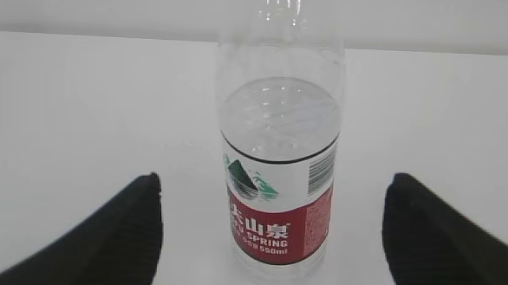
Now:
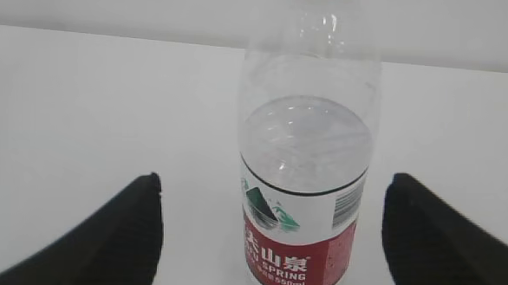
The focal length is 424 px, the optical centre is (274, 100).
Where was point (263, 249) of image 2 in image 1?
[246, 219]
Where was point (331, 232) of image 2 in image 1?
[308, 198]
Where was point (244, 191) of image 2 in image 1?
[226, 166]
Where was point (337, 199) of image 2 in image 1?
[311, 166]
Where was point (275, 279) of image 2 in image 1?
[259, 248]
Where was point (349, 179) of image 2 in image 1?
[321, 146]
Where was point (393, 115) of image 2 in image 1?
[367, 97]
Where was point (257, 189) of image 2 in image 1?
[237, 161]
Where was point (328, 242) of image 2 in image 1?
[305, 209]
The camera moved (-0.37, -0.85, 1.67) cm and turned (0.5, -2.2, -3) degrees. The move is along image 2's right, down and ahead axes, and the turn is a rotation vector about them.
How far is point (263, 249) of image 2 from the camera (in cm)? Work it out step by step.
Same point in image 1: (246, 219)
Lens distortion: small
Without the rotation = (246, 219) rotated by (-0.5, 2.2, 3) degrees = (256, 222)
Disparity in y = 222 - 249 = -27 px
Pixels from centre = 222 - 100 = 122 px
Depth = (focal length * move down - pixels from centre * move ahead) / disparity = (424 * (-0.85) - 122 * 1.67) / (-27) = (-360.4 - 203.74) / (-27) = -564.14 / (-27) = 20.9 cm
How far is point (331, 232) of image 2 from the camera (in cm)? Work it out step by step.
Same point in image 1: (308, 198)
Lens distortion: small
Without the rotation = (308, 198) rotated by (-0.5, 2.2, 3) degrees = (319, 204)
Disparity in y = 204 - 232 = -28 px
Pixels from centre = 204 - 100 = 104 px
Depth = (focal length * move down - pixels from centre * move ahead) / disparity = (424 * (-0.85) - 104 * 1.67) / (-28) = (-360.4 - 173.68) / (-28) = -534.08 / (-28) = 19.1 cm
